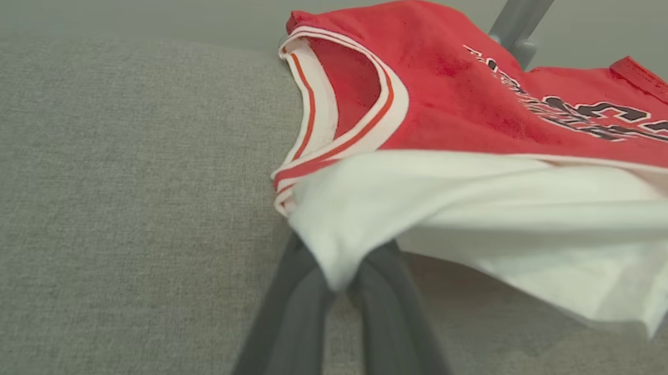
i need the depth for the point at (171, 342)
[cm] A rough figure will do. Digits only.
16
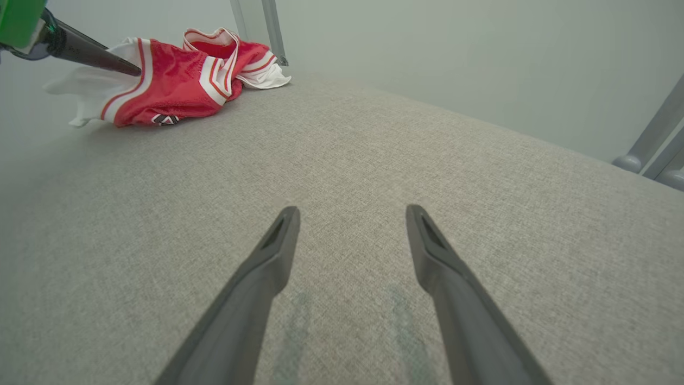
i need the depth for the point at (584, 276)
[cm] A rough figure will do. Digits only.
14
